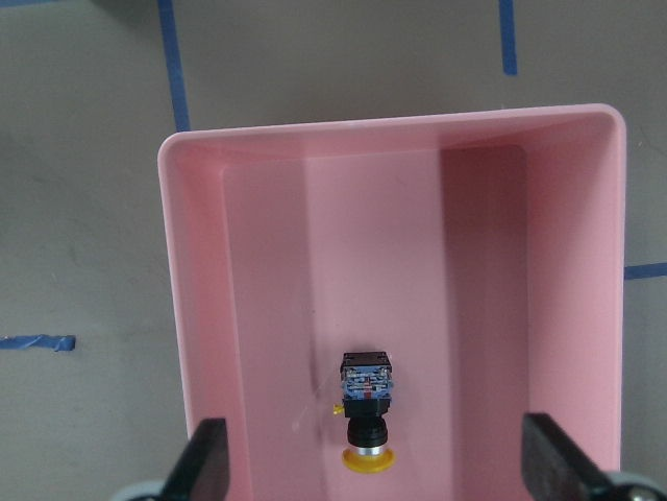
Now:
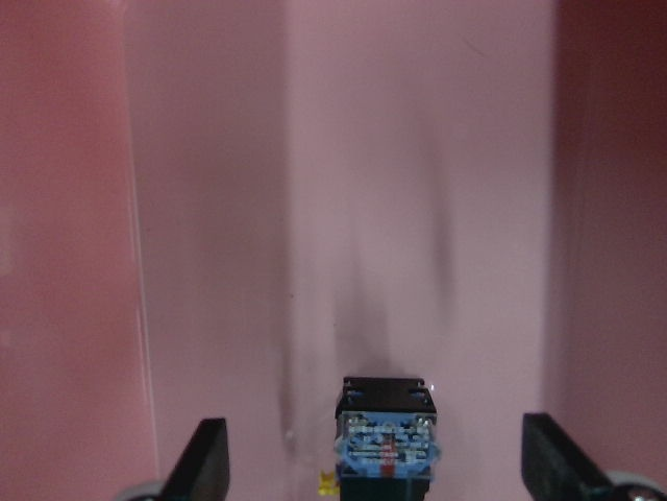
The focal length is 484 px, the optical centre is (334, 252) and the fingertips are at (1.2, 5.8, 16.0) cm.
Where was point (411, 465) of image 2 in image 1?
[379, 392]
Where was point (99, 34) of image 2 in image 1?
[211, 187]
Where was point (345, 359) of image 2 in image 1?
[344, 344]
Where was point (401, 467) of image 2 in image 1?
[374, 393]
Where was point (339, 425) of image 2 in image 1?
[342, 375]
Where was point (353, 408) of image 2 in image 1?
[349, 365]
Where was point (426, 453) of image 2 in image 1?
[386, 385]
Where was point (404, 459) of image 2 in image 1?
[375, 389]
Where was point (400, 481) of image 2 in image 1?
[374, 400]
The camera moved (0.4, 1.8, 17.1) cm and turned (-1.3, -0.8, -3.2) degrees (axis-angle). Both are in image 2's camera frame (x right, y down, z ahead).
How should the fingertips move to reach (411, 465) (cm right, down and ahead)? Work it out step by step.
In image 1: (379, 392)
Lens distortion: small
Corrected for the turn = (379, 392) rotated by (1.3, 0.8, 3.2) degrees = (378, 383)
Shift in y = 383 - 465 = -82 px
Pixels from centre = 383 - 252 = 131 px
Depth = (focal length * move down - pixels from centre * move ahead) / shift = (484 * 1.8 - 131 * 17.1) / (-82) = (871.2 - 2240.1) / (-82) = -1368.9 / (-82) = 16.7 cm
Right of the camera = (x - centre x) * depth / focal length = (411 - 334) * 16.7 / 484 = 2.7 cm
Down from the camera = (y - centre y) * depth / focal length = (465 - 252) * 16.7 / 484 = 7.3 cm
From the fingertips = (right, down, depth) - fingertips = (2.7, 7.3, 16.7) - (1.2, 5.8, 16.0) = (1.5, 1.5, 0.7) cm
Between the fingers? maybe
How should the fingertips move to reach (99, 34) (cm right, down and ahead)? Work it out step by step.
In image 1: (211, 187)
Lens distortion: small
Corrected for the turn = (211, 187) rotated by (1.3, 0.8, 3.2) degrees = (222, 169)
Shift in y = 169 - 34 = 135 px
Pixels from centre = 169 - 252 = -83 px
Depth = (focal length * move down - pixels from centre * move ahead) / shift = (484 * 1.8 - (-83) * 17.1) / 135 = (871.2 - (-1419.3)) / 135 = 2290.5 / 135 = 17.0 cm
Right of the camera = (x - centre x) * depth / focal length = (99 - 334) * 17.0 / 484 = -8.3 cm
Down from the camera = (y - centre y) * depth / focal length = (34 - 252) * 17.0 / 484 = -7.7 cm
From the fingertips = (right, down, depth) - fingertips = (-8.3, -7.7, 17.0) - (1.2, 5.8, 16.0) = (-9.5, -13.5, 1.0) cm
Between the fingers? no
